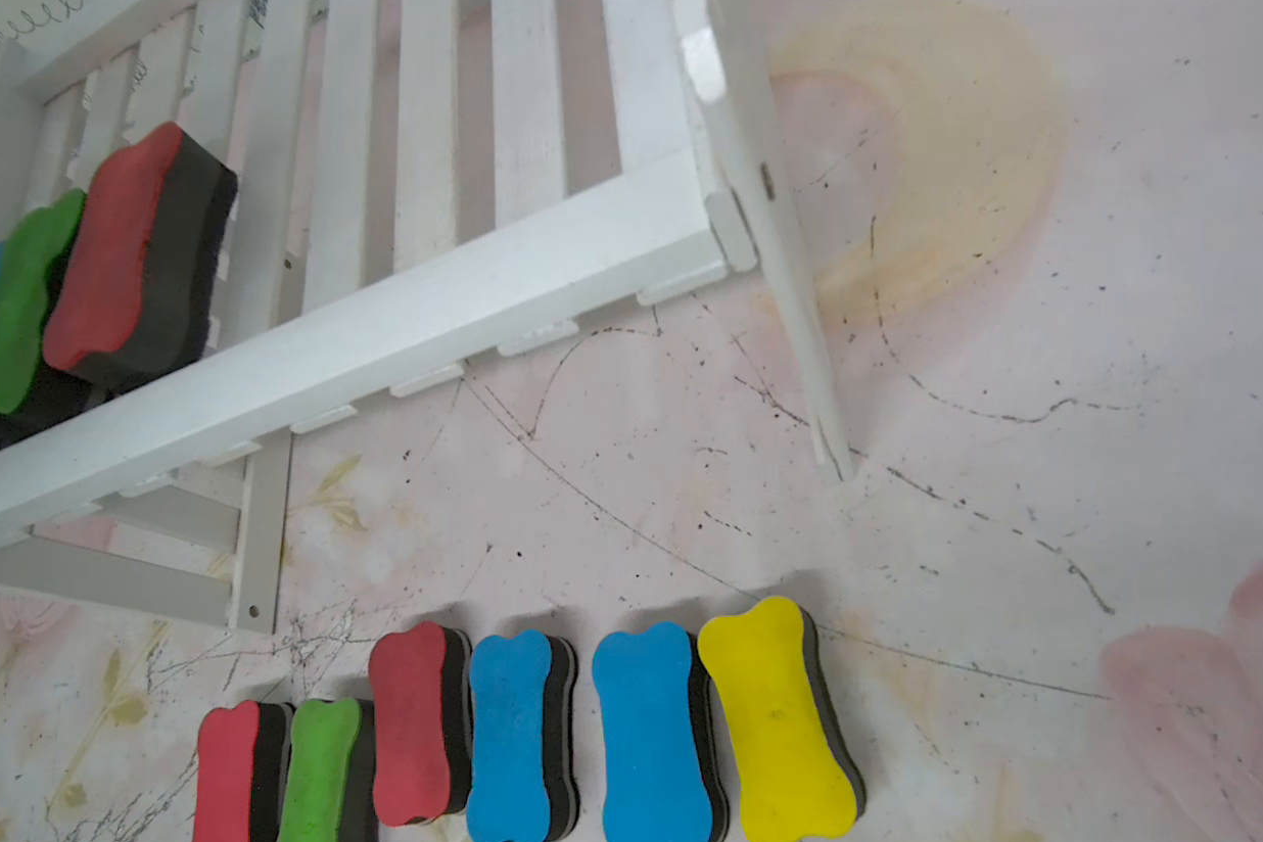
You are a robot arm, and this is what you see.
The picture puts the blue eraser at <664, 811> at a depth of twenty-three centimetres.
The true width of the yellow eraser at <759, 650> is three centimetres.
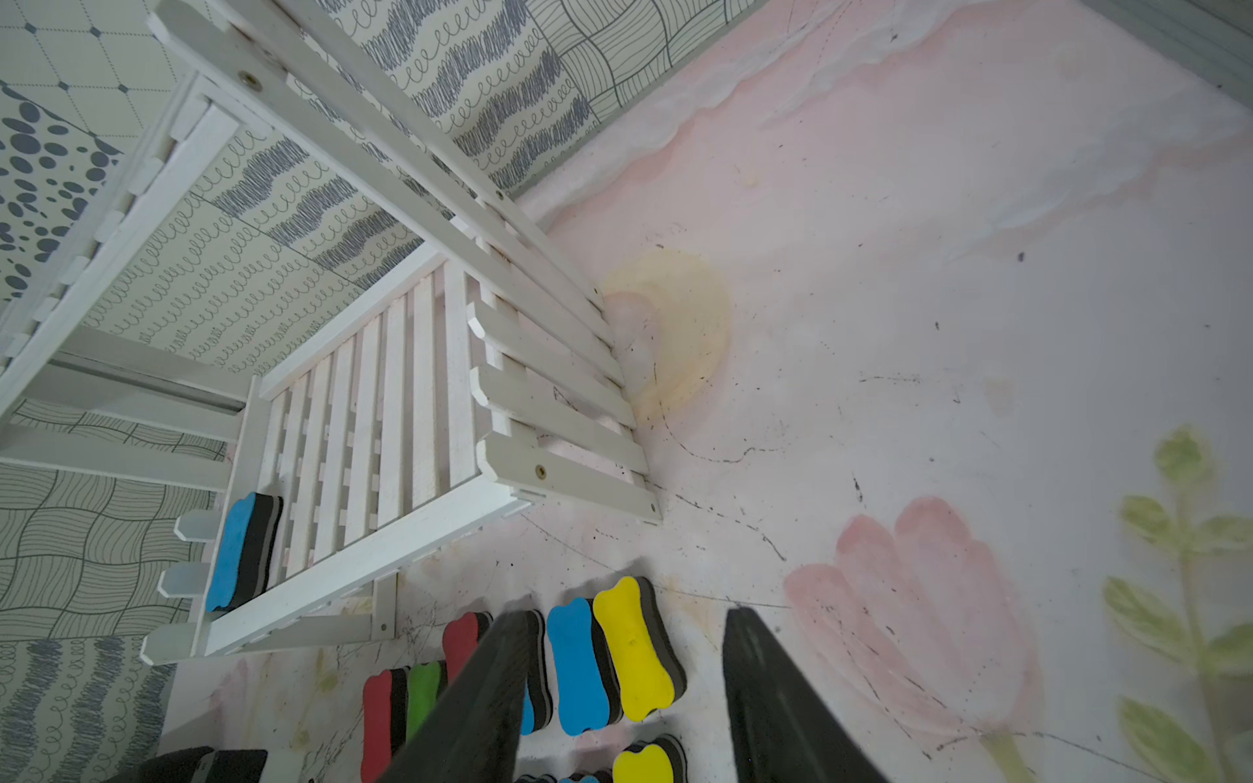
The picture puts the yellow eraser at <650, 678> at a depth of twenty-six centimetres.
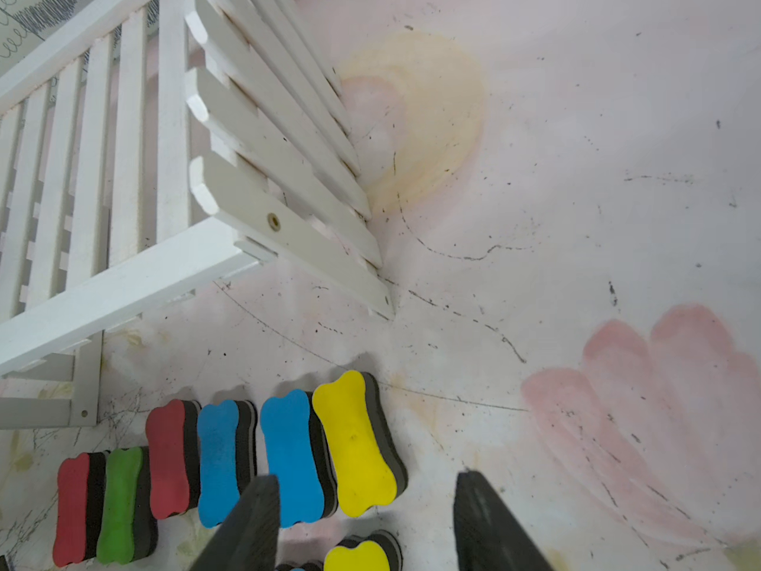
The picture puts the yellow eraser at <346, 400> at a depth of twenty-four centimetres.
